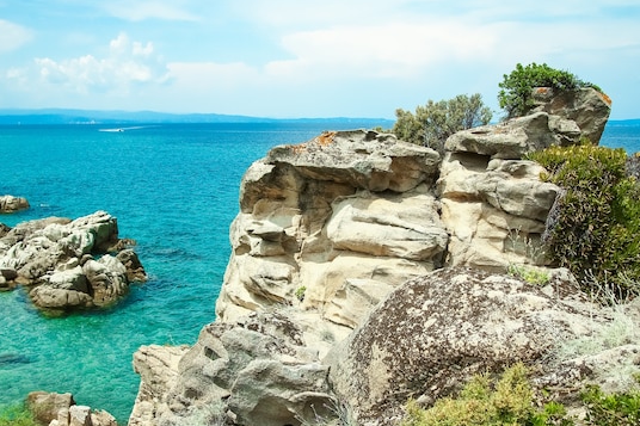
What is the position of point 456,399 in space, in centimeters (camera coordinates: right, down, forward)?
(196, 267, 826)

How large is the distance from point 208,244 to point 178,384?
38449 mm

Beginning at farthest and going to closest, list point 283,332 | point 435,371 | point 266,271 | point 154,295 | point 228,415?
point 154,295, point 266,271, point 283,332, point 228,415, point 435,371

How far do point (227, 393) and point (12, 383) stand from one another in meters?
19.1

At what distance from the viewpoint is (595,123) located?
21.3 m

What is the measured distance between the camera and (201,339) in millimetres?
13297

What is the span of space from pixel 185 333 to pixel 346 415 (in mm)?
23413

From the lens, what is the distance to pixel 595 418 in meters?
6.55

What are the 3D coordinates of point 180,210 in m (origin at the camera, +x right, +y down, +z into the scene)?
(-15.87, -0.26, 66.57)

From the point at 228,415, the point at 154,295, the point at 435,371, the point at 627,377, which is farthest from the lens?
the point at 154,295

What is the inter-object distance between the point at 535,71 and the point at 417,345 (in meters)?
16.9

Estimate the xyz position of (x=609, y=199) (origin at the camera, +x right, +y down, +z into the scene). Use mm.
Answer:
(7375, -333, 14750)

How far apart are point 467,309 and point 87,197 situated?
76784 millimetres

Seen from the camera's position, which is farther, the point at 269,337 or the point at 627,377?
the point at 269,337

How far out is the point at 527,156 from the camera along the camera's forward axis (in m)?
16.5

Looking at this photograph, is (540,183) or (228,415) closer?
(228,415)

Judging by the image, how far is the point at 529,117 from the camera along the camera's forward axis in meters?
17.7

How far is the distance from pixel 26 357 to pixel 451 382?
2609 cm

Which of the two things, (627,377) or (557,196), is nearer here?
(627,377)

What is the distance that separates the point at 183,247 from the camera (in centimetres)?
4922

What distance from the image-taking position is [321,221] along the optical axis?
59.2ft

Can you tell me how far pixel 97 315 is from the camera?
3428cm

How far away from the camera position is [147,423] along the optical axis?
57.2 ft
